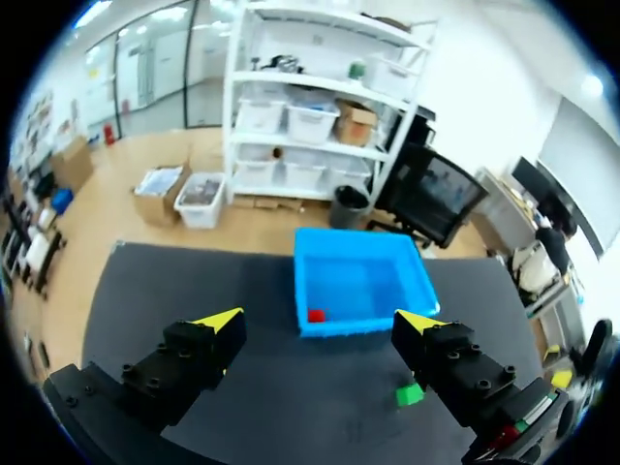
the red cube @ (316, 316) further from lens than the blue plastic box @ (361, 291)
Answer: nope
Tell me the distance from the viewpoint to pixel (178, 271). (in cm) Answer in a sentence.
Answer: Relative to the camera, pixel (178, 271) sits at a depth of 29.7 cm.
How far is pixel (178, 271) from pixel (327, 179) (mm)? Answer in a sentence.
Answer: The direct distance between pixel (178, 271) and pixel (327, 179) works out to 1301 mm.
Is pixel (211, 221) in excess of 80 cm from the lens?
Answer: yep
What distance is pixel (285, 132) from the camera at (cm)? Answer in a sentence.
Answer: Pixel (285, 132) has a depth from the camera of 117.2 cm.
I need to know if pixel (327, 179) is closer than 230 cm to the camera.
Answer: yep
